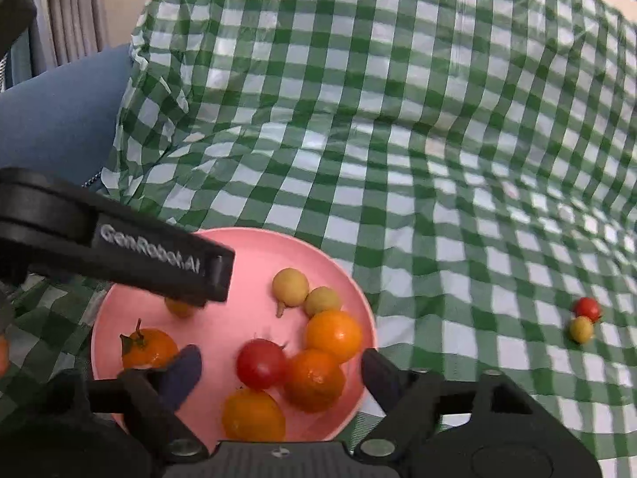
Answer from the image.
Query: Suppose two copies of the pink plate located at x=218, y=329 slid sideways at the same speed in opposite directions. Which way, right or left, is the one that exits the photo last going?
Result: right
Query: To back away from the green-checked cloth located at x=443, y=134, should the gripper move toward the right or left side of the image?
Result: left
